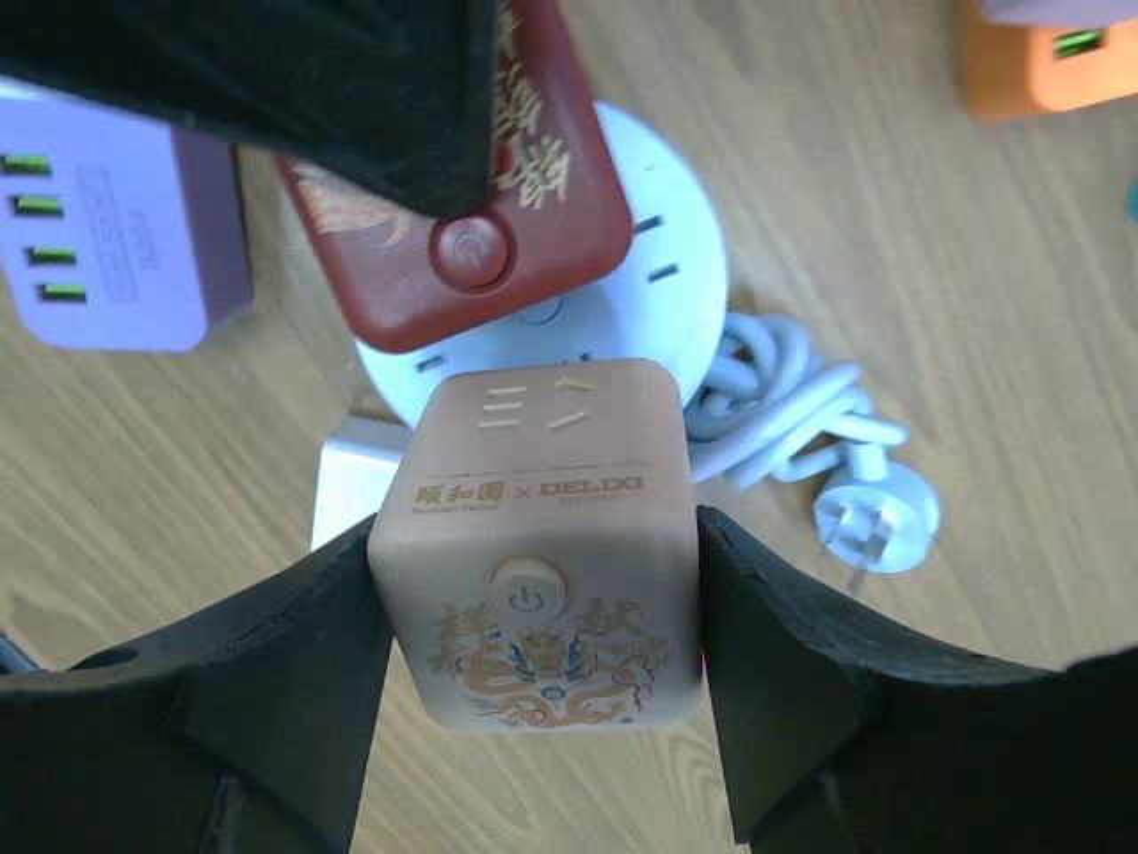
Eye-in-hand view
The purple power strip at (120, 214) is at a depth of 17.2 cm.
To fit around the beige dragon cube adapter, the fingers should spread 5.4 cm.
From the viewpoint of this photo, the beige dragon cube adapter is 11.3 cm away.
